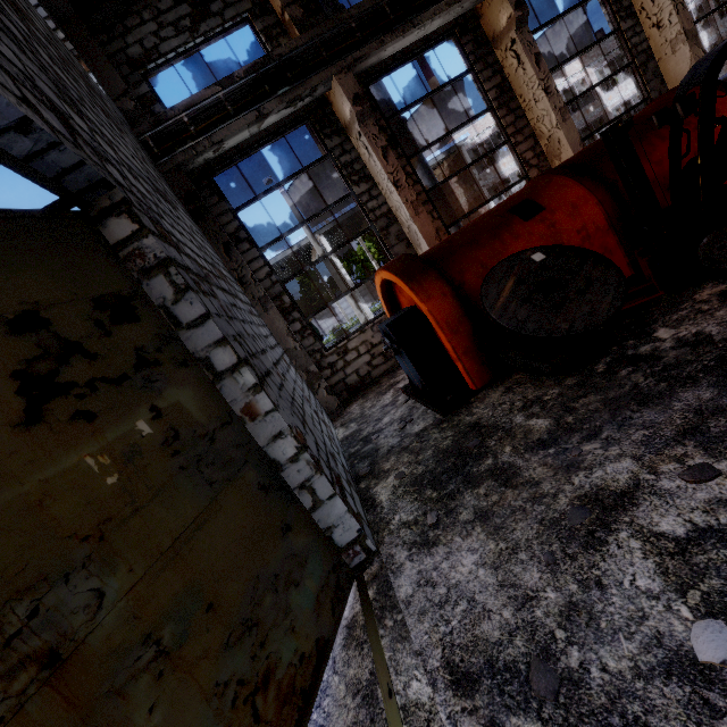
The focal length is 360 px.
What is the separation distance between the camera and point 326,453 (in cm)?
436

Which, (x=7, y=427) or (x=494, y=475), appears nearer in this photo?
(x=7, y=427)

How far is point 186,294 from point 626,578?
3.57 m

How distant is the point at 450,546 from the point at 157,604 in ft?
7.26

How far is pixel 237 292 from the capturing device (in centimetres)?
684

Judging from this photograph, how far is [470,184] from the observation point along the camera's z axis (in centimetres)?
3073

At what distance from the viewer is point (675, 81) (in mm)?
10328

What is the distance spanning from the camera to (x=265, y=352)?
4.96m

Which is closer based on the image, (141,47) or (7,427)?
(7,427)

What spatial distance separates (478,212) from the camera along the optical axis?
3206 centimetres

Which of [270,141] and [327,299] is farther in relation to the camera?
[327,299]

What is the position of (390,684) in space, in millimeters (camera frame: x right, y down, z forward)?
(172, 2069, 2344)

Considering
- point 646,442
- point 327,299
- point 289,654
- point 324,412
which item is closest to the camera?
point 289,654

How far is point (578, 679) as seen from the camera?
1.82 m

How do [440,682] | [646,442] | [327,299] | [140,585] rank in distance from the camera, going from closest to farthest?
[140,585] < [440,682] < [646,442] < [327,299]

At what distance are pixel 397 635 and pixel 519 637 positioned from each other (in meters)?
0.92

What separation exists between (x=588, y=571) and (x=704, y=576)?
1.80 ft

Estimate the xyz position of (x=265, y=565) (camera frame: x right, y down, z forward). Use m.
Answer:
(-0.73, 1.50, 2.70)

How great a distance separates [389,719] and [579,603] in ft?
4.33

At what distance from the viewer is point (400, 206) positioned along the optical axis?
8.92 m

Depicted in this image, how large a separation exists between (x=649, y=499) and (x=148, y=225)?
426cm

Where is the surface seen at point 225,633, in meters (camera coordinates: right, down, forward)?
(-0.86, 1.67, 2.26)

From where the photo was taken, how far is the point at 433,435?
16.8 ft
